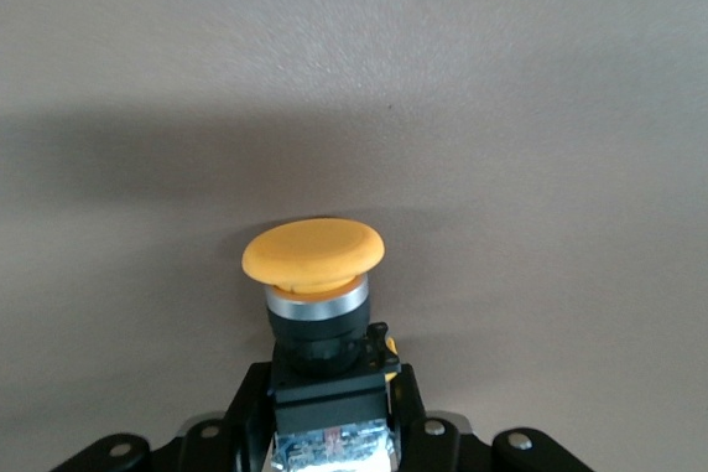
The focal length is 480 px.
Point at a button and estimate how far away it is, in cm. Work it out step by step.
Pixel: (312, 255)
Opposite edges: (242, 261), (383, 250)
Size in the image = √((383 - 242)² + (261 - 250)²) = 141 px
Real size ≈ 3.9 cm
Depth = focal length · real size / size in the image = 480 · 3.9 / 141 = 13.3 cm
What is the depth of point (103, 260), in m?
0.15
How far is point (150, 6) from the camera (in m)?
0.14
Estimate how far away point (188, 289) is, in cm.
15.5
